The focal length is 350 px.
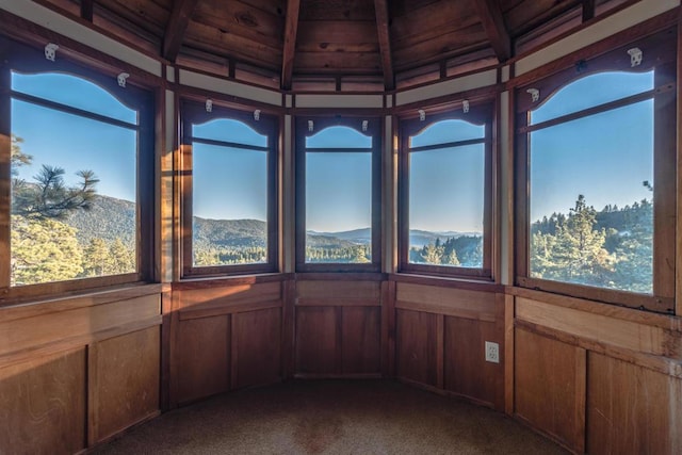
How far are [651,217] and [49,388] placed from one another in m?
3.19

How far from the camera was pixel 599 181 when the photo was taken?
6.47 feet

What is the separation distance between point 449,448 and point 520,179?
69.6 inches

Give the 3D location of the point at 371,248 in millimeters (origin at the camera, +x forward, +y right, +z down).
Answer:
(3088, 266, 187)

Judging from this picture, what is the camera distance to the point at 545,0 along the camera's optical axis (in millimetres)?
2244

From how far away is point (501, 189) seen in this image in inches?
99.4

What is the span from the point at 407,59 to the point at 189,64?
1.75 m

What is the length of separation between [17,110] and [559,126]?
3.06 meters

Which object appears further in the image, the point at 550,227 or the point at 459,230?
the point at 459,230

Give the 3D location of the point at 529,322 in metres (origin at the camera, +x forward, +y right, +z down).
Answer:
(2.31, 1.23, 0.62)

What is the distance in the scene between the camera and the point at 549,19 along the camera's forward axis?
7.43ft

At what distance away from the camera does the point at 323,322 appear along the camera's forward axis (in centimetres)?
303

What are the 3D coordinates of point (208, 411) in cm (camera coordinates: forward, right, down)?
(248, -93, 130)

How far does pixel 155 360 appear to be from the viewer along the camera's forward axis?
2.40 m

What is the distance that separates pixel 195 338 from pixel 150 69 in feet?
6.30

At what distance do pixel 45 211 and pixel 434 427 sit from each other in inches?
105

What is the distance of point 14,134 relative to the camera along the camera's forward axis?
5.97ft

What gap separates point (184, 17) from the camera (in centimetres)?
241

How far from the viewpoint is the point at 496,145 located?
101 inches

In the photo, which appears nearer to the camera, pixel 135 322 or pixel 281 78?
pixel 135 322

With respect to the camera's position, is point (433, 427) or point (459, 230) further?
point (459, 230)
